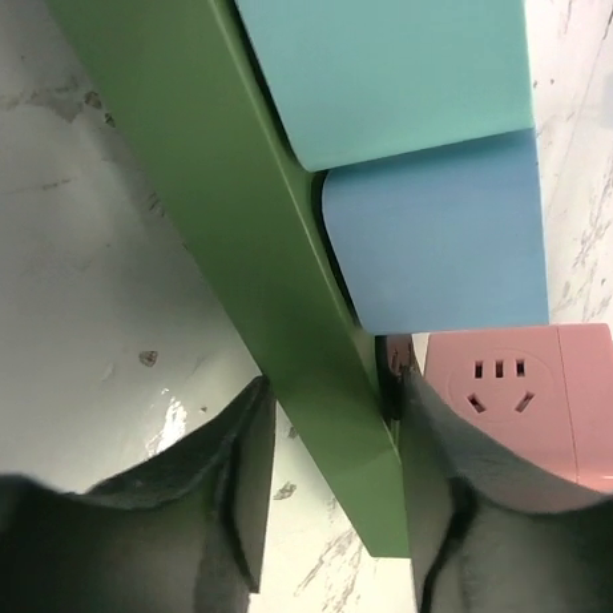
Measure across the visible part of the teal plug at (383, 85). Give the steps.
Actual size ≈ 4.5 cm
Edges: (267, 85), (529, 85)
Size in the image = 529 - 267 = 262 px
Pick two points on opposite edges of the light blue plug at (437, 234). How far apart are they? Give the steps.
Actual size ≈ 4.2 cm
Edges: (332, 244), (541, 226)
Size in the image = sqrt((541 - 332)^2 + (244 - 226)^2) = 210 px
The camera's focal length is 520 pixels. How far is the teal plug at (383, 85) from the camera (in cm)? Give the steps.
Depth = focal length * actual size / size in the image = 520 * 4.5 / 262 = 8.9 cm
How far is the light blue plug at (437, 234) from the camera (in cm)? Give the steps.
Depth = focal length * actual size / size in the image = 520 * 4.2 / 210 = 10.4 cm
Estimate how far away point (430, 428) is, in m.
0.101
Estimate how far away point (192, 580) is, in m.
0.065
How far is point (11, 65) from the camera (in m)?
0.103
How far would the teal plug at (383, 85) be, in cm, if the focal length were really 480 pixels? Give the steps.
Depth = focal length * actual size / size in the image = 480 * 4.5 / 262 = 8.2 cm
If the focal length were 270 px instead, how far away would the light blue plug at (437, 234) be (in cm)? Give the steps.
Depth = focal length * actual size / size in the image = 270 * 4.2 / 210 = 5.4 cm
